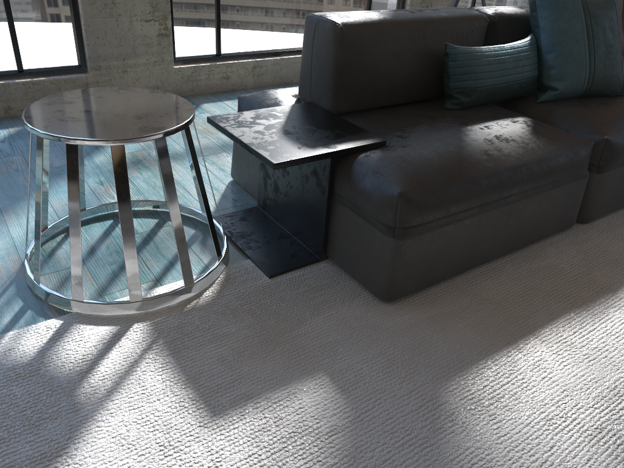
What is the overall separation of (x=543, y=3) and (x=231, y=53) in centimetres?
183

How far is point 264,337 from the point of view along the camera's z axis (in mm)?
1446

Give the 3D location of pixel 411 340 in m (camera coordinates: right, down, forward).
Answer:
(0.27, 0.29, 1.47)

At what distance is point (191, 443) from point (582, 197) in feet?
5.57

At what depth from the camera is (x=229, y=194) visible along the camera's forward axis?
7.05 feet

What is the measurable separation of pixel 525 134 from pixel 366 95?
565 millimetres

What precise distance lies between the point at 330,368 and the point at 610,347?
796mm

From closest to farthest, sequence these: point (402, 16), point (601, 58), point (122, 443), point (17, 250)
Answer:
point (122, 443) < point (17, 250) < point (402, 16) < point (601, 58)

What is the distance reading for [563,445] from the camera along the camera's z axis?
121 centimetres

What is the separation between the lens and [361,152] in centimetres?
165

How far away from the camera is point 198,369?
1331mm

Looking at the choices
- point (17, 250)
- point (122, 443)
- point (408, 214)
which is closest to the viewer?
point (122, 443)

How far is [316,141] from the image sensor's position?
164cm

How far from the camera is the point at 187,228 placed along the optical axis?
1.91m

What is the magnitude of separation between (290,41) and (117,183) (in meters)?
2.45

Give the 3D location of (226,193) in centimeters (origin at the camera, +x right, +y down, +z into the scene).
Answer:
(-34, -16, 216)

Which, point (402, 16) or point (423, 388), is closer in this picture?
point (423, 388)

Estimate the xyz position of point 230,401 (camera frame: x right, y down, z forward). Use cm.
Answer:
(-19, 39, 125)

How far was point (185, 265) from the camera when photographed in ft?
5.03

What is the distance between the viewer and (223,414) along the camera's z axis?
1.22 m

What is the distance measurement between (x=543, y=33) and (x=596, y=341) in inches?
51.7

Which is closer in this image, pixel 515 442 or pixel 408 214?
pixel 515 442

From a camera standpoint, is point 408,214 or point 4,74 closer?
point 408,214
